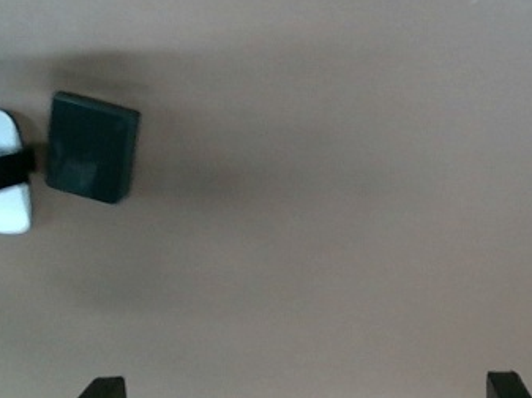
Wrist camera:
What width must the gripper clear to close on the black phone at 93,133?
3 inches or so.

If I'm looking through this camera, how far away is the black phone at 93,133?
Somewhere near 20 inches.

